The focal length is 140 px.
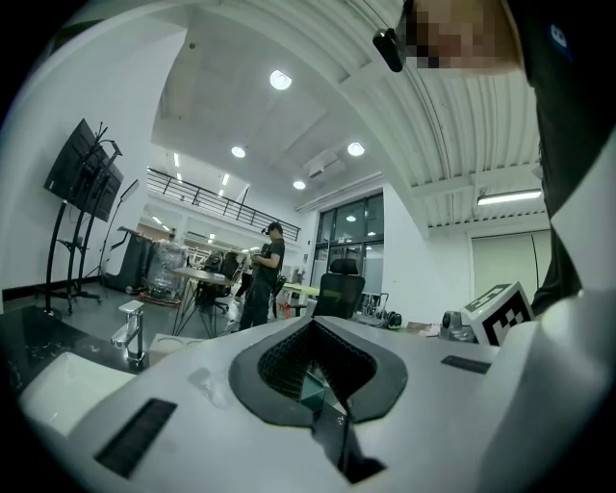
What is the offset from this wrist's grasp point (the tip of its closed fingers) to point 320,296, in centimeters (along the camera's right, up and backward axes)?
(10.4, -50.1, -144.5)

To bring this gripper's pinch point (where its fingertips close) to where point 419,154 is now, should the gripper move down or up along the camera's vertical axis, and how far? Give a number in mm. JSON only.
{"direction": "up", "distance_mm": 1246}

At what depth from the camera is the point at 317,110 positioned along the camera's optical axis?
3.404 metres

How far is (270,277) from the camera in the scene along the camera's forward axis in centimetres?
164.9

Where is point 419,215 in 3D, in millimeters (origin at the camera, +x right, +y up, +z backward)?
(2090, 596, -2403)

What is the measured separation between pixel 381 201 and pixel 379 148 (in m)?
4.148

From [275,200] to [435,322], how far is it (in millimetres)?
7592

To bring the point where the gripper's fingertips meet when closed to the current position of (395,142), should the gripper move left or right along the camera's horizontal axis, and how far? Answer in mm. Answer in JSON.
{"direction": "right", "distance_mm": 1029}

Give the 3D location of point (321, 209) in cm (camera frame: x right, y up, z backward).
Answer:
(51.2, 168.8, -657.1)

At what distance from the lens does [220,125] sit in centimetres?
384.8

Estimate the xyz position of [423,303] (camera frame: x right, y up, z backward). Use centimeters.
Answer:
(277.4, -143.4, -294.1)

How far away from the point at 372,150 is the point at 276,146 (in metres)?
4.899

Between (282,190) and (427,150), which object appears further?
(282,190)

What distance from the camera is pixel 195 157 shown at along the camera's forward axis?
454.4cm

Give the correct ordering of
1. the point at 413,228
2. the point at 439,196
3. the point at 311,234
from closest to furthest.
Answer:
the point at 439,196
the point at 413,228
the point at 311,234

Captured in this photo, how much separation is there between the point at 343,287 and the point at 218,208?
587.4 cm

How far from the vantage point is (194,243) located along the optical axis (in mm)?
5162

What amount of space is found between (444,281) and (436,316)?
0.852 meters

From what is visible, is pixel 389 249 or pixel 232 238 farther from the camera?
pixel 232 238

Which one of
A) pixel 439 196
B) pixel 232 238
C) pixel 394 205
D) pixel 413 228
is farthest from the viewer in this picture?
pixel 232 238

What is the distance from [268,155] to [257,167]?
1.007 m

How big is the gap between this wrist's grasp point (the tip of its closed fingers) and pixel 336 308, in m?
1.417

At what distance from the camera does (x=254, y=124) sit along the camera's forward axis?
155.92 inches

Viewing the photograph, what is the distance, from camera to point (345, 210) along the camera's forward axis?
611.9 centimetres

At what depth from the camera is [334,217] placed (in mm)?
6343

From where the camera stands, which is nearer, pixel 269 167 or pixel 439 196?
pixel 439 196

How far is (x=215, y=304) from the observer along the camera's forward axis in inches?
95.26
